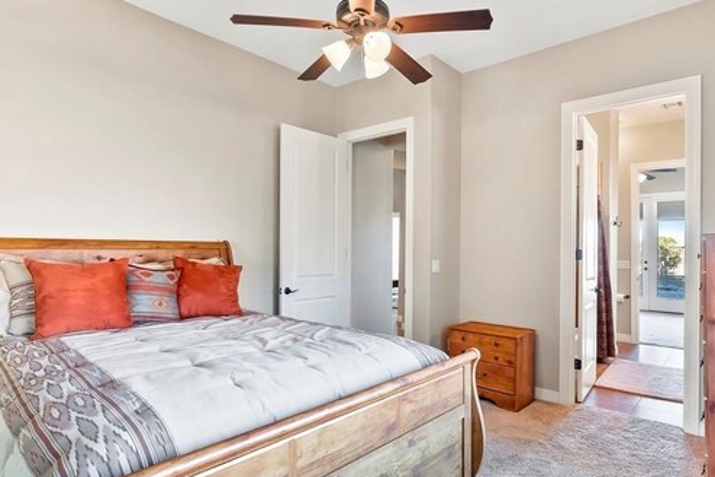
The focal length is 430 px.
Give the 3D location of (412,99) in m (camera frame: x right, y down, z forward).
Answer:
(0.49, -1.21, 3.79)

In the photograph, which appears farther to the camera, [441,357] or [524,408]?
[524,408]

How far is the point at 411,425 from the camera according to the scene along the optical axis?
5.21 ft

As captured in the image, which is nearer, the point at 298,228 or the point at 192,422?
the point at 192,422

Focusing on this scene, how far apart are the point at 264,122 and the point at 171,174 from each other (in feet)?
3.23

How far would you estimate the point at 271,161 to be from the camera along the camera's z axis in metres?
3.95

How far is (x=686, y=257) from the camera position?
277cm

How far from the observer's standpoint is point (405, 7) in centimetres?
302

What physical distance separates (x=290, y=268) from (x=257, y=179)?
84 cm

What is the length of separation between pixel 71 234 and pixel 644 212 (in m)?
9.22

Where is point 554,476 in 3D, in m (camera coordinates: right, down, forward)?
(1.08, 1.30, 2.30)

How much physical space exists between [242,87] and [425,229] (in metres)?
1.96

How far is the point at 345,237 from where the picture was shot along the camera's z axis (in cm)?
422

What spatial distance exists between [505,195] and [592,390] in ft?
6.17

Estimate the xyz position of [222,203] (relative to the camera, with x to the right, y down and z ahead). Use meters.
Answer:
(-1.09, -0.28, 3.62)

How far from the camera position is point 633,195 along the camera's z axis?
242 inches

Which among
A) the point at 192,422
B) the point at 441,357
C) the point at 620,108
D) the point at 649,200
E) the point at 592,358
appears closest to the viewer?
the point at 192,422

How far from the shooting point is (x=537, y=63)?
3589 millimetres

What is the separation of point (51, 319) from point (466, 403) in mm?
2035

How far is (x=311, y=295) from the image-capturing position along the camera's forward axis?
12.7 ft

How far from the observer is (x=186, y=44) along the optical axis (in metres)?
3.43

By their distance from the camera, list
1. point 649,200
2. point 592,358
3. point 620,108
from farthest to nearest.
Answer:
1. point 649,200
2. point 592,358
3. point 620,108
